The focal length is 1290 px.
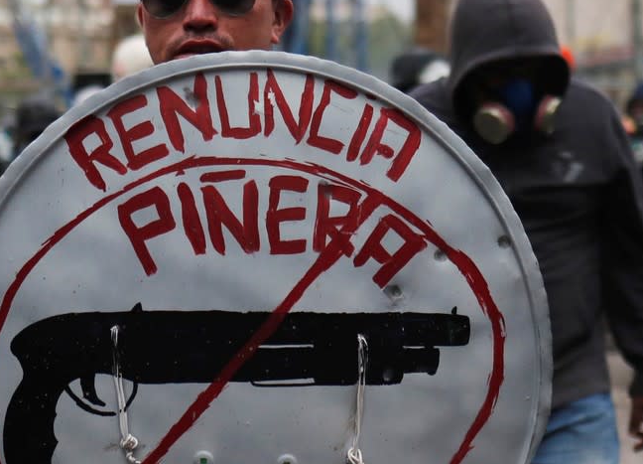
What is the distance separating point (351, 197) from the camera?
4.79 feet

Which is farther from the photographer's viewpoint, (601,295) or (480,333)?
(601,295)

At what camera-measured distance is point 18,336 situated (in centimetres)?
143

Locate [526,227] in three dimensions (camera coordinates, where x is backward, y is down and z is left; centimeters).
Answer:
(-280, -1, -44)

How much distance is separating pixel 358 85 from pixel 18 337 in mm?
479

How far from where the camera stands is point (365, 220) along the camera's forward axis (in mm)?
1459

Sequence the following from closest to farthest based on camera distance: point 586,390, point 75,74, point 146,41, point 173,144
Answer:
point 173,144
point 146,41
point 586,390
point 75,74

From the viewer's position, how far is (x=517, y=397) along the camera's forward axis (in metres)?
1.47

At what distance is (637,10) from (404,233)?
13013mm

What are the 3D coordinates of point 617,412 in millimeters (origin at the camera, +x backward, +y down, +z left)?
(-7056, 986, -1618)

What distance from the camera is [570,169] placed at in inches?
111

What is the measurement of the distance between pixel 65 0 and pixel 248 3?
5349cm

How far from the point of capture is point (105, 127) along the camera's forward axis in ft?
4.79

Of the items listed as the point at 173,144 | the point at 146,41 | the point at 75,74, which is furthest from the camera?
the point at 75,74

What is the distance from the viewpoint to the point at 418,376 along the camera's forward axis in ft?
4.83

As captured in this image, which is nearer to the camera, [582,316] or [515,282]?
[515,282]

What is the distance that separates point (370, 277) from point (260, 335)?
14 cm

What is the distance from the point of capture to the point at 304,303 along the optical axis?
1.47 meters

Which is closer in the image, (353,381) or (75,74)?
(353,381)

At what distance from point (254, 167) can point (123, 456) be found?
1.17 ft

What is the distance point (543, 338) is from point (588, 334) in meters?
1.38

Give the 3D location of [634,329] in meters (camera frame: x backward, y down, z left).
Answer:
(-2.88, 0.22, -0.70)

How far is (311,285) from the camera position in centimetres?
147
